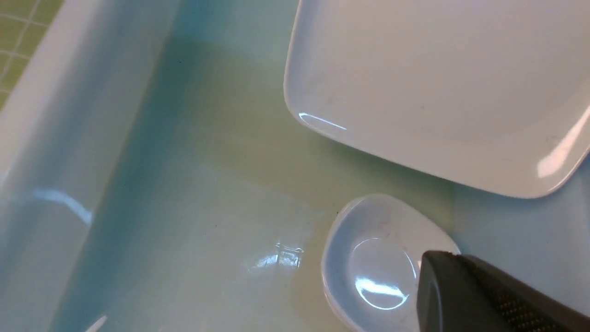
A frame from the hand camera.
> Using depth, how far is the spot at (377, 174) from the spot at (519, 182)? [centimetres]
13.4 centimetres
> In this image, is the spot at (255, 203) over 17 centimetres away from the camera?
yes
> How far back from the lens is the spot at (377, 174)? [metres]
0.438 metres
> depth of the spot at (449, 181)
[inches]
18.0 inches
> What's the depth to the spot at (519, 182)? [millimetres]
352 millimetres
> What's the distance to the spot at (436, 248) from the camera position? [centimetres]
40.0 centimetres
